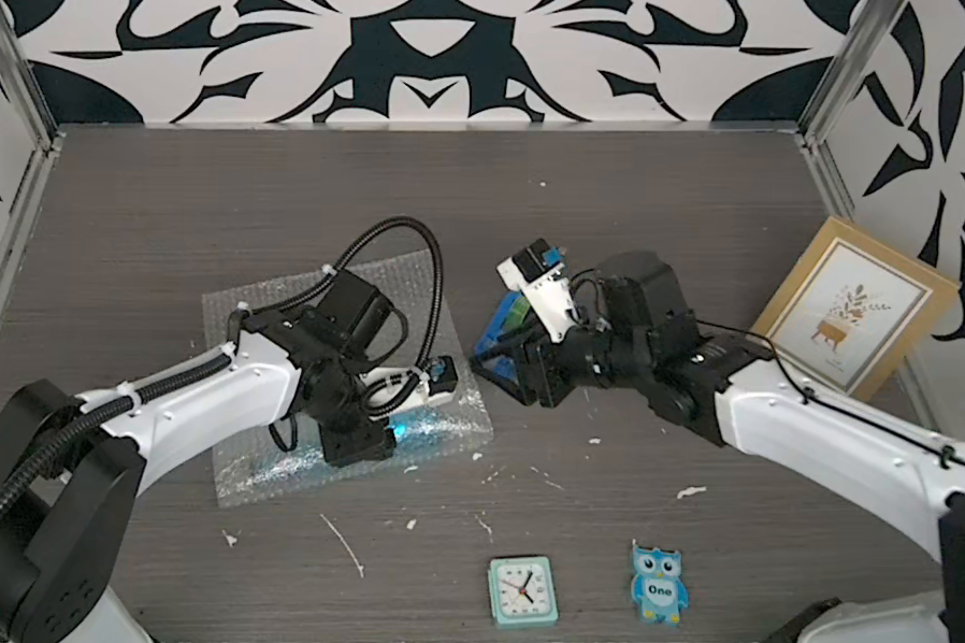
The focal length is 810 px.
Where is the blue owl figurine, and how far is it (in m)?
(659, 587), 0.811 m
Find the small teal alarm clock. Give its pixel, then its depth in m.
(521, 584), 0.807 m
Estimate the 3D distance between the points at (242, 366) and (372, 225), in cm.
21.7
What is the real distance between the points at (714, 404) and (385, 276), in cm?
50.7
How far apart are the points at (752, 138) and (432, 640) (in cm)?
86.5
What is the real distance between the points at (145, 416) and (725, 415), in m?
0.41
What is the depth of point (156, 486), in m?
0.52
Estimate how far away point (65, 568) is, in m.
0.44
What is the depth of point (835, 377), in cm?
94.2
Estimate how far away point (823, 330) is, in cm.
94.1
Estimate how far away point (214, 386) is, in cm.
55.8
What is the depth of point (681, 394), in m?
0.64
